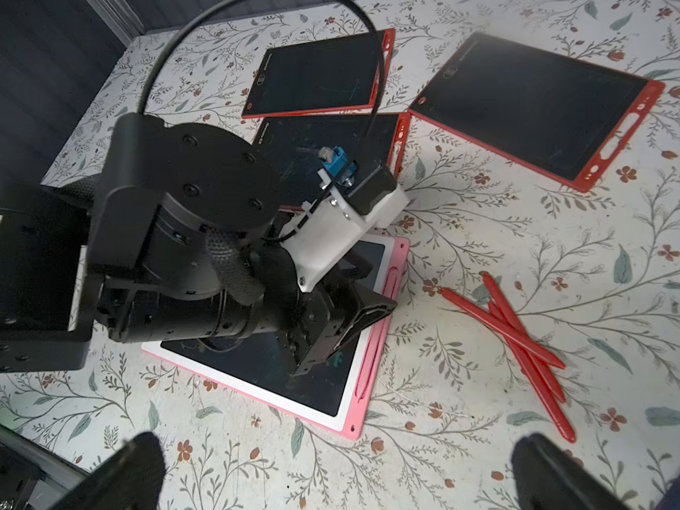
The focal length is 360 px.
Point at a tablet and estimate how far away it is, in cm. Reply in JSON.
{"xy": [548, 109], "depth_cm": 39.4}
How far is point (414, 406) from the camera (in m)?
0.313
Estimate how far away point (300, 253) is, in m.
0.244
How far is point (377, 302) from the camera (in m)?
0.280
